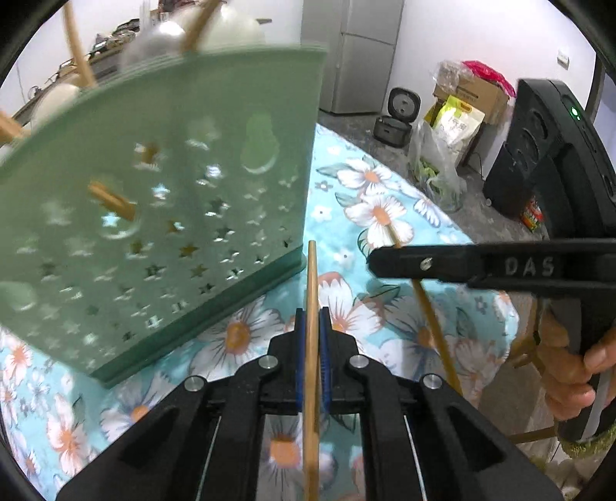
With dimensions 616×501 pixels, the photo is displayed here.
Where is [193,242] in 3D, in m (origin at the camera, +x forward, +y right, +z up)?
(0.093, -0.049, 0.007)

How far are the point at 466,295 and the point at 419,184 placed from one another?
3.702ft

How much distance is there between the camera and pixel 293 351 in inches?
3.47

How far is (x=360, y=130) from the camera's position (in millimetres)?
1523

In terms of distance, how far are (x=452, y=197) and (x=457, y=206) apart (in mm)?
69

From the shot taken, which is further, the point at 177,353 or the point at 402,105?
the point at 402,105

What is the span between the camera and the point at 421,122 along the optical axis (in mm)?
926

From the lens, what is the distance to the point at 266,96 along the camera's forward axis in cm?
6.7

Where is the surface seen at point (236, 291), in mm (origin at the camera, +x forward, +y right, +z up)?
(139, -43, -20)

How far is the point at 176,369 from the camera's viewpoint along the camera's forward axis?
0.115 m

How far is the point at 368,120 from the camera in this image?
1.699 m

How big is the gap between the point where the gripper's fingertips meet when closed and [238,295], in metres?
0.046

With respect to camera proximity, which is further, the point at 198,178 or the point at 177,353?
the point at 177,353

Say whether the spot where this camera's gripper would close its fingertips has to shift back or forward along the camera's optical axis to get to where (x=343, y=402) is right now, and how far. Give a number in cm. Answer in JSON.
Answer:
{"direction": "back", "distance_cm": 6.5}

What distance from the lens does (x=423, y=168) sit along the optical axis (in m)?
1.045

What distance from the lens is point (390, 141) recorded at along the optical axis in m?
1.385

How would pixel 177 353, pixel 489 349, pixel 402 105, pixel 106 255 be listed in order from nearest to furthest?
pixel 106 255 → pixel 177 353 → pixel 489 349 → pixel 402 105

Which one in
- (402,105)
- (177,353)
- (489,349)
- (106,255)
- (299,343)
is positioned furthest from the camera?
(402,105)

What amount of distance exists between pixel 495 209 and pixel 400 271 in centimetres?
157.0

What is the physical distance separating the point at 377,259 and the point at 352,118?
1.945 metres

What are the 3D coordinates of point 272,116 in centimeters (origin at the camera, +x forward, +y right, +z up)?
(7.6, -1.3, 5.3)

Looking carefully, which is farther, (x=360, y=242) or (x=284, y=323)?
(x=360, y=242)

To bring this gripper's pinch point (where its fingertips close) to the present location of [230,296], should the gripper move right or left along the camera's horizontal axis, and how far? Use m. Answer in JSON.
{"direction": "left", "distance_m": 0.047}

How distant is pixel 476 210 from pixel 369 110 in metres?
1.325

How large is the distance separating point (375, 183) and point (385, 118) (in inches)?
59.97

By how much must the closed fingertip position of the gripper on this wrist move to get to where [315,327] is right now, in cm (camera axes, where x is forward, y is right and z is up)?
(-2.2, 0.4, 0.3)

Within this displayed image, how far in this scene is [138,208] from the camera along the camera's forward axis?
6.4 cm
